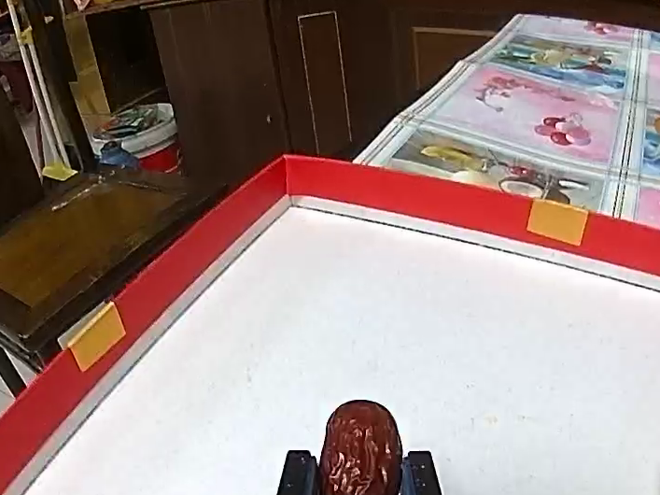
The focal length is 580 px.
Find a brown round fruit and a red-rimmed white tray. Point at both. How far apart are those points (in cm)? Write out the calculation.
Brown round fruit: at (362, 443), depth ≈ 11.7 cm
Red-rimmed white tray: at (554, 349), depth ≈ 20.4 cm
Offset in the image plane ≈ 7.2 cm
Depth offset = 20.4 - 11.7 = 8.7 cm
Distance = sqrt(offset in the image plane^2 + depth offset^2) = sqrt(7.2^2 + 8.7^2) = 11.3 cm
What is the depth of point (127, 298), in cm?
19.9
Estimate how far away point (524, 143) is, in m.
0.35
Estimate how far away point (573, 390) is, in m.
0.19
